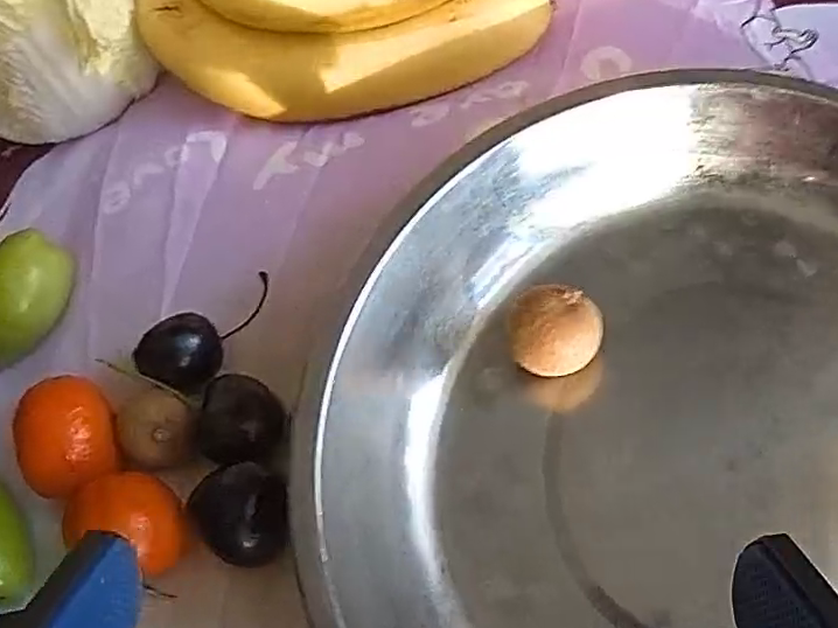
**Question:** Depth to the steel bowl, please.
[A] 0.183 metres [B] 0.066 metres [C] 0.110 metres
**Answer:** [A]

**Question:** Ignore everything else; how wide is the small brown fruit at 557,327?
[A] 0.026 metres [B] 0.131 metres [C] 0.076 metres [D] 0.044 metres
**Answer:** [A]

**Question:** Find the real distance, not the image one, between the steel bowl at 511,549 and the small brown fruit at 557,327.
[A] 0.060 metres [B] 0.122 metres
**Answer:** [A]

